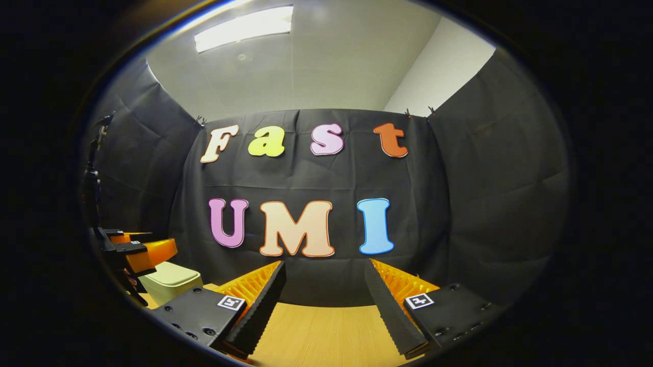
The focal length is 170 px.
Question: the camera and pixel (x=448, y=108) less than 0.3 m apart?
Answer: No

Question: In this picture, how far from the camera is pixel (x=425, y=244)?
Answer: 0.688 m

Question: For this photo, is pixel (x=325, y=313) or pixel (x=265, y=168) closer to the camera?
Answer: Pixel (x=325, y=313)

